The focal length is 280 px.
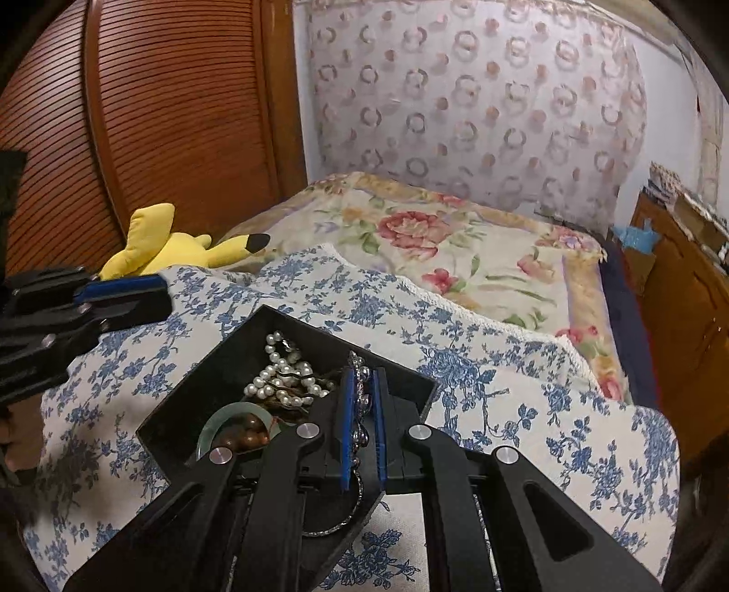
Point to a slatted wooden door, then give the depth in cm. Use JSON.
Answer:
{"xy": [159, 119], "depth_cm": 54.4}

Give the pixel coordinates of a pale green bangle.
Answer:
(214, 426)

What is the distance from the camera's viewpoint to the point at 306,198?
110.1 cm

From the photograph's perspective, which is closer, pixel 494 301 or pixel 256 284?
pixel 256 284

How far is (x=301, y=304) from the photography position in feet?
1.888

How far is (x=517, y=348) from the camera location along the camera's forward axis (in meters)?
0.524

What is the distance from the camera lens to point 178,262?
1.726 ft

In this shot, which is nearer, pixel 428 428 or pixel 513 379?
pixel 428 428

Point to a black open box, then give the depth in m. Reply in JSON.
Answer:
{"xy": [214, 378], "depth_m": 0.162}

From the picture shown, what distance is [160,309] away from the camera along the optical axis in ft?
0.378

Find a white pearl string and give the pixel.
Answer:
[282, 374]

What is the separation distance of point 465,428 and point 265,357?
0.502 feet

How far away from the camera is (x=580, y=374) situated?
1.485ft

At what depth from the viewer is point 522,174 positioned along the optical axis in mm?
1450

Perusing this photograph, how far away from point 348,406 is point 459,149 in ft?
6.249

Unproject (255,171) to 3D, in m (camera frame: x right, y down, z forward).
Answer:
(-0.453, -0.572, 1.028)

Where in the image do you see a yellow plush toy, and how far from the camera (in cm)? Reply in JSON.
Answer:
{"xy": [173, 246], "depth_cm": 53.2}

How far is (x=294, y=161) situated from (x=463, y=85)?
1.146 meters

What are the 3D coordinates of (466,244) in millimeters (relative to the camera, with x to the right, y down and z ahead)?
(345, -208, 874)

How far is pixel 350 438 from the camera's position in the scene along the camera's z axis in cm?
7.9

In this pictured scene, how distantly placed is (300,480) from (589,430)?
219mm

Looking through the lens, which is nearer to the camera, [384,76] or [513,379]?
[513,379]
